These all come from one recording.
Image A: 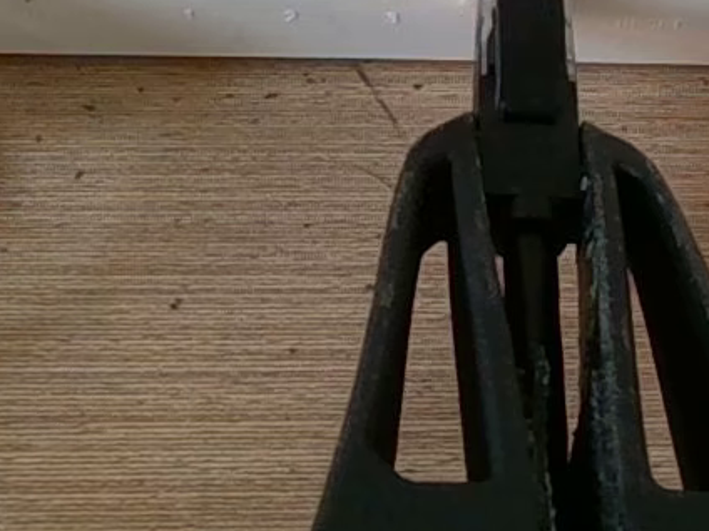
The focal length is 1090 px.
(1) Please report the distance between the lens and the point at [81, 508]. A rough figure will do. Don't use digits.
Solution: One hundred twenty-eight millimetres.
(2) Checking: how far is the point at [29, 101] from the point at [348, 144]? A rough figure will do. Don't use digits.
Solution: Forty-five millimetres.
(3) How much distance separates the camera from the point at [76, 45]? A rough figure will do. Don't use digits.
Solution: One hundred fifty-three millimetres.
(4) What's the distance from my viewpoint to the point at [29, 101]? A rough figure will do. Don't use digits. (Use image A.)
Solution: One hundred fifty-five millimetres.
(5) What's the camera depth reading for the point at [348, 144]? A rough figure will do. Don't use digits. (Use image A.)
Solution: One hundred forty-nine millimetres.
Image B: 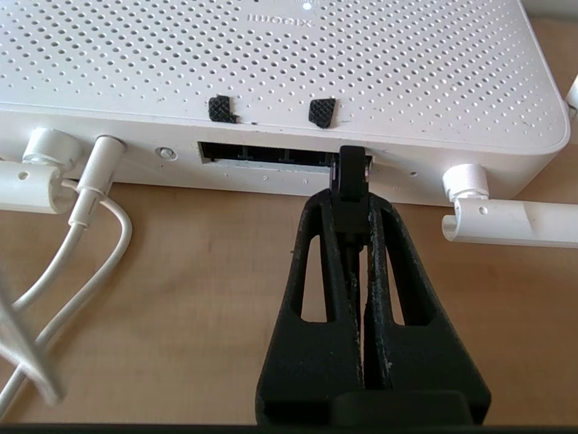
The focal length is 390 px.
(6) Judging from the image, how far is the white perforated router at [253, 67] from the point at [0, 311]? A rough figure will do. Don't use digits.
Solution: One hundred four millimetres.
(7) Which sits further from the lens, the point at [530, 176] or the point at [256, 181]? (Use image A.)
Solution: The point at [256, 181].
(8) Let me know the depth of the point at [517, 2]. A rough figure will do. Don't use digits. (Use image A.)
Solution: One hundred twenty-six millimetres.
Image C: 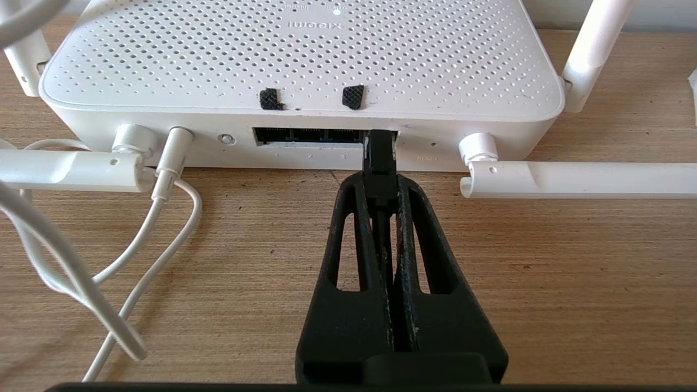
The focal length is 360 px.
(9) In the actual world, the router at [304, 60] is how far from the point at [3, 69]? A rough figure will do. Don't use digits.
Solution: One hundred sixty-seven millimetres.
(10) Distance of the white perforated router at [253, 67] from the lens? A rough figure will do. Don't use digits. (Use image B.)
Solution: One hundred twenty-four millimetres.
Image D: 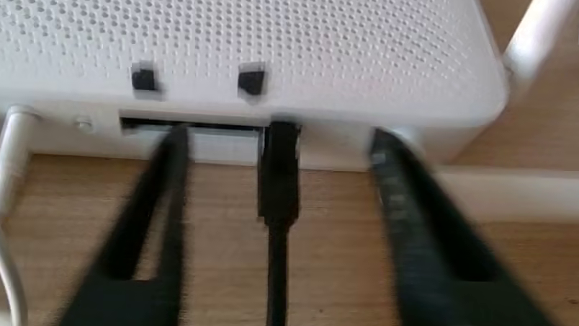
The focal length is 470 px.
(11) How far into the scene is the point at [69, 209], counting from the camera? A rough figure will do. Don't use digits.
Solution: One hundred forty-four millimetres.
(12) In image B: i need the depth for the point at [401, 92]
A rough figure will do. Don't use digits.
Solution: One hundred twenty-three millimetres.
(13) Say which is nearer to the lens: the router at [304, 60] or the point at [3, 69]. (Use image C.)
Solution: The router at [304, 60].
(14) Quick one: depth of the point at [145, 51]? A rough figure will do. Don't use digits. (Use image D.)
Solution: One hundred twenty-three millimetres.
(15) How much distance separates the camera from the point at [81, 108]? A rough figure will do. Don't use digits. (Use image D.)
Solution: One hundred nineteen millimetres.
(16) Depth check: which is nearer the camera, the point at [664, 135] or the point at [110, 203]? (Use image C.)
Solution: The point at [110, 203].
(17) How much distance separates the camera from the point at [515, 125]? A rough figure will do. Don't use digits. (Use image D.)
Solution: Two hundred one millimetres.
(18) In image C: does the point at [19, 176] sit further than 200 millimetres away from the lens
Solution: No.
